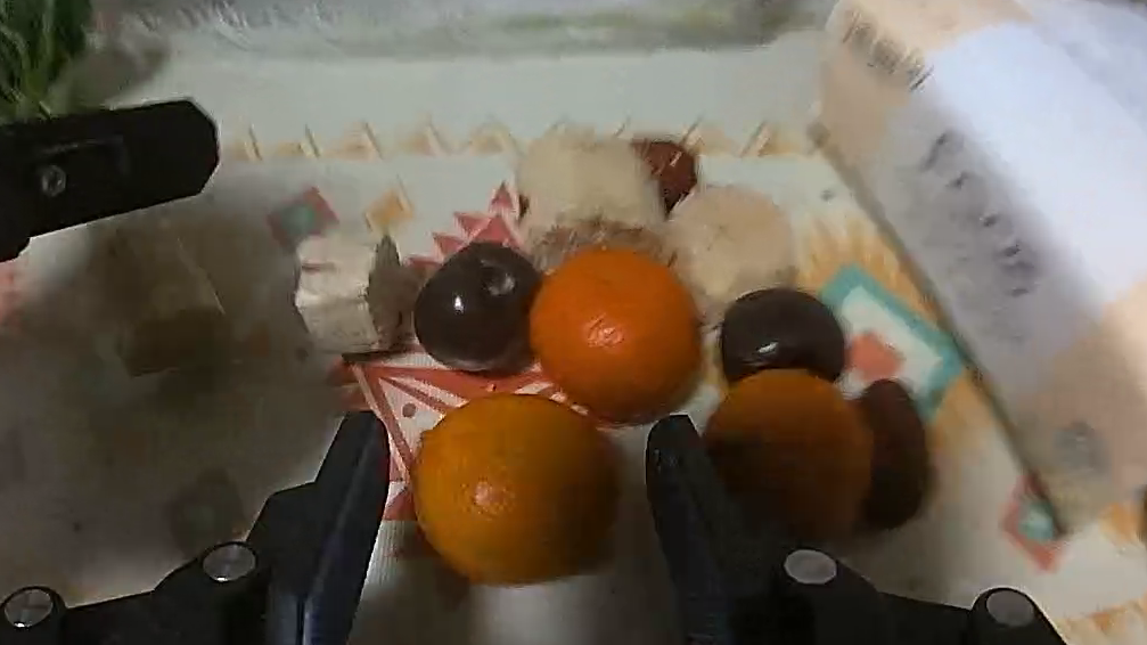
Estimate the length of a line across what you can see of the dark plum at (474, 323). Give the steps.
Physical span ≈ 2.8 cm
Endpoints: (469, 371), (483, 241)
Apparent span = √((483 − 469)² + (371 − 241)²) = 131 px
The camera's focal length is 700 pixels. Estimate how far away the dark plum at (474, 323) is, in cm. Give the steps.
Distance = focal length × physical span ÷ apparent span = 700 × 2.8 ÷ 131 = 15.0 cm
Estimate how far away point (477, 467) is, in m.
0.112
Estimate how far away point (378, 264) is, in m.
0.150
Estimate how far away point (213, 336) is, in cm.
17.1
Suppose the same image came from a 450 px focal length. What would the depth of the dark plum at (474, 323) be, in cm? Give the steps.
Distance = focal length × physical span ÷ apparent span = 450 × 2.8 ÷ 131 = 9.6 cm
